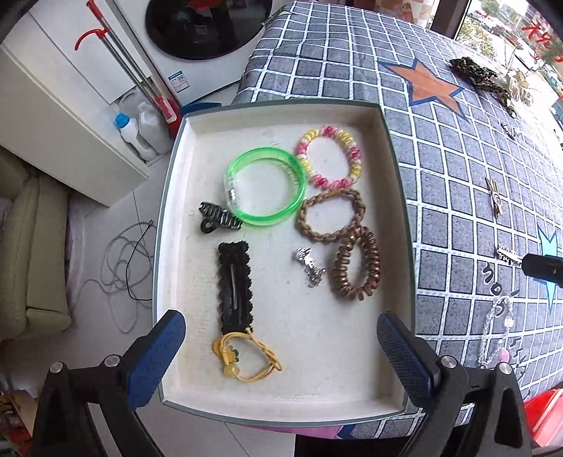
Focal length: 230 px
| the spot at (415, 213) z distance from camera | 20.5cm |
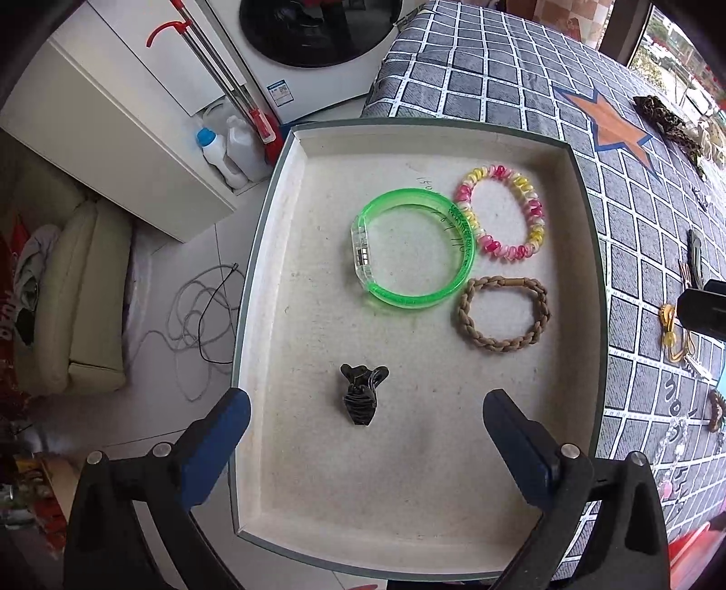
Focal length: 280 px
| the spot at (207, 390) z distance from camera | 79.7cm |
